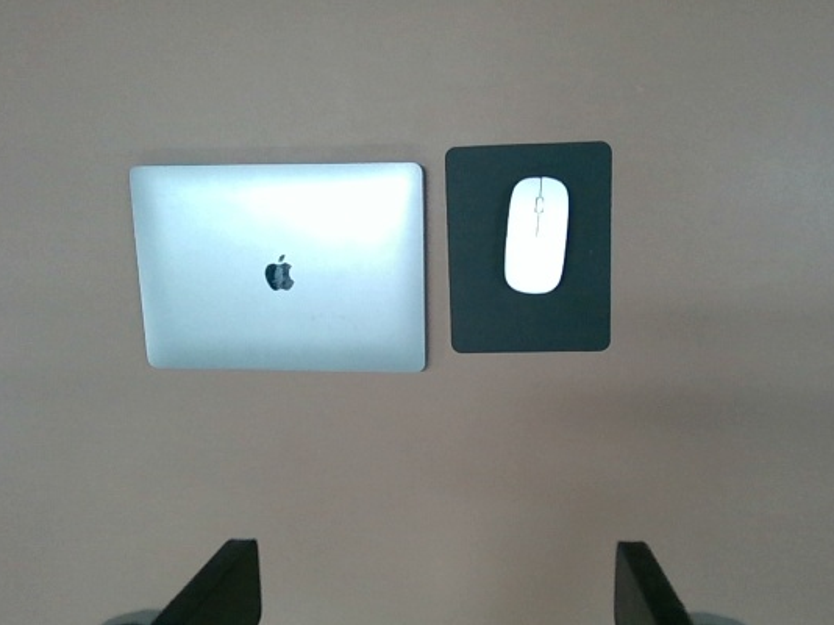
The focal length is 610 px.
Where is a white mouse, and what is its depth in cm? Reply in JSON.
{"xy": [538, 208], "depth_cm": 59.3}
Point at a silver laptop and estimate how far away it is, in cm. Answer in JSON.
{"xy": [288, 266], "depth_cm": 62.5}
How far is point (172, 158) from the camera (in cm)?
61.9
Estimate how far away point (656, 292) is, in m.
0.61
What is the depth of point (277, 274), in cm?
62.8
